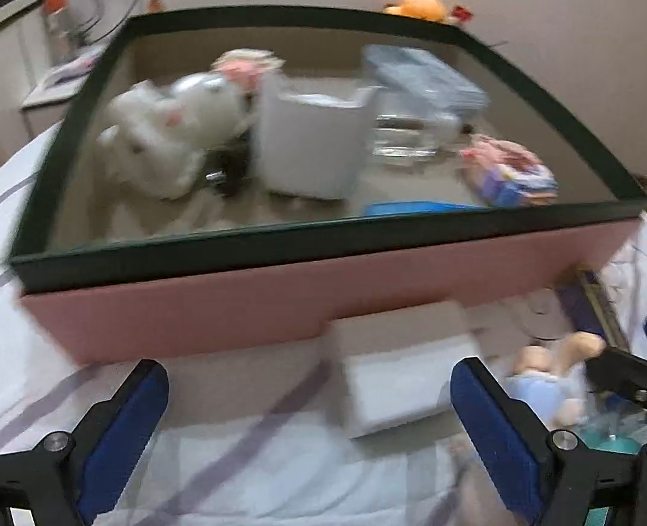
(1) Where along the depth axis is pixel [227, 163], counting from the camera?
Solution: About 0.159m
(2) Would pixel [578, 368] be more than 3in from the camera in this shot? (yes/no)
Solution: Yes
